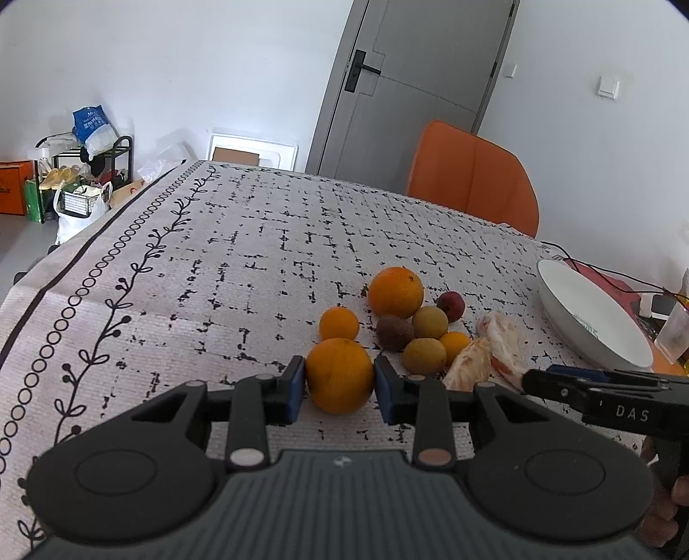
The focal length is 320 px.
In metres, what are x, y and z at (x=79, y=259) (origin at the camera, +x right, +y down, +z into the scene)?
(-0.207, -0.023, 0.189)

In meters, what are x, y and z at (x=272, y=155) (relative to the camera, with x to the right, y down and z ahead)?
(-0.361, -0.689, 1.548)

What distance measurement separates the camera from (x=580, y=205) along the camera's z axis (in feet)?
3.050

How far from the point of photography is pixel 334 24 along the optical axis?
3.887 feet

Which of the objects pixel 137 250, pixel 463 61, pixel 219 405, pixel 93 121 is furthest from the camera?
pixel 463 61

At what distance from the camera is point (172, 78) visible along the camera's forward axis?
121.6 cm

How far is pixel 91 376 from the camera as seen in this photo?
127 millimetres

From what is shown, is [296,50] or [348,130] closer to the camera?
[296,50]

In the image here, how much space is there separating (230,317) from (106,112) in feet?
6.207

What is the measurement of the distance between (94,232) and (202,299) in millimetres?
145

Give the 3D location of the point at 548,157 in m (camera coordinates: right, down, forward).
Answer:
(0.883, -0.557, 1.085)

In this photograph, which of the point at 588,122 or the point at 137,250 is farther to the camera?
the point at 588,122

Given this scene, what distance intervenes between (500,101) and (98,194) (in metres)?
2.087

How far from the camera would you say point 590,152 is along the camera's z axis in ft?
2.817

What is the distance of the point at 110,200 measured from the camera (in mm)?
1218

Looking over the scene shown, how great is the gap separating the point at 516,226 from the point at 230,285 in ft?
2.895

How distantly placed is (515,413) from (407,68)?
1.760 meters

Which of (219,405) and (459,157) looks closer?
(219,405)

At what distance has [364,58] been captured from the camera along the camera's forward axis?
1.309m

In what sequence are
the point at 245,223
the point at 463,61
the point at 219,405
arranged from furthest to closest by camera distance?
the point at 463,61 → the point at 245,223 → the point at 219,405

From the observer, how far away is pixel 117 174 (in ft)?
4.418

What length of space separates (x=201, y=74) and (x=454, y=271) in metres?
1.627

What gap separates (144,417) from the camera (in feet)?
0.231
